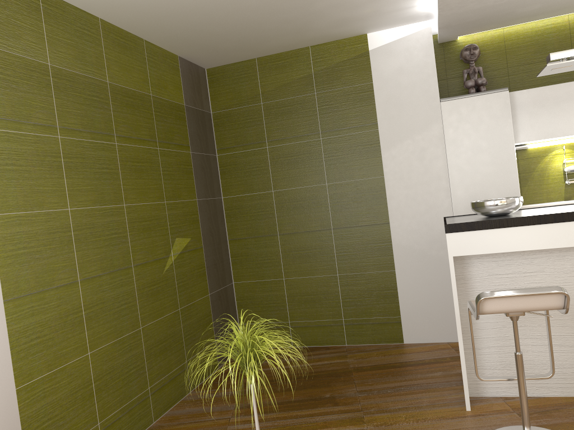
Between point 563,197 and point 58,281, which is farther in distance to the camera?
point 563,197

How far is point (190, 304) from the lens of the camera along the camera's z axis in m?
4.03

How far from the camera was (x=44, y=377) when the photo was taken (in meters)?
2.54

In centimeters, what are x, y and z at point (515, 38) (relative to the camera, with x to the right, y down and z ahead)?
(203, -157, 442)

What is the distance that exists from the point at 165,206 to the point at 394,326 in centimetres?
225

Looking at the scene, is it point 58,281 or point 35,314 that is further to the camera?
point 58,281

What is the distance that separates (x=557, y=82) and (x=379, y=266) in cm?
223

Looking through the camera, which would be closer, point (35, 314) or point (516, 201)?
point (35, 314)

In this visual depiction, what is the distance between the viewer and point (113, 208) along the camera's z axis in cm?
322

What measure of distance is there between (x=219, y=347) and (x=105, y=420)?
157 cm

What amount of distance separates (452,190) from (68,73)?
3.05 m

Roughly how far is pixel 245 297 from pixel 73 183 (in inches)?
91.9

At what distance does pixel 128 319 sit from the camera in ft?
10.6

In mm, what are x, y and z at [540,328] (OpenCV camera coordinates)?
(1548, 693, 3033)

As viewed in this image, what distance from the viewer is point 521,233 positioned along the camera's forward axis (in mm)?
2844

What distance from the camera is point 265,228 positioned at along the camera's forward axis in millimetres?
4728

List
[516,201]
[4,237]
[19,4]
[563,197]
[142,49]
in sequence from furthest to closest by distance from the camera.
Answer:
1. [563,197]
2. [142,49]
3. [516,201]
4. [19,4]
5. [4,237]

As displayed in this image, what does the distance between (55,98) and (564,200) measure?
13.5ft

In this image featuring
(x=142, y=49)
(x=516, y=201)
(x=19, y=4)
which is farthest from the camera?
(x=142, y=49)

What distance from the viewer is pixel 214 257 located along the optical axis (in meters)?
4.54

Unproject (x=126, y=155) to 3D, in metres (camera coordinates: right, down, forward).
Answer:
(-1.10, -0.41, 3.42)

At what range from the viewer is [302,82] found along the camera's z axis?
453 cm

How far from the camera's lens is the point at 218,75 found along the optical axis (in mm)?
4771
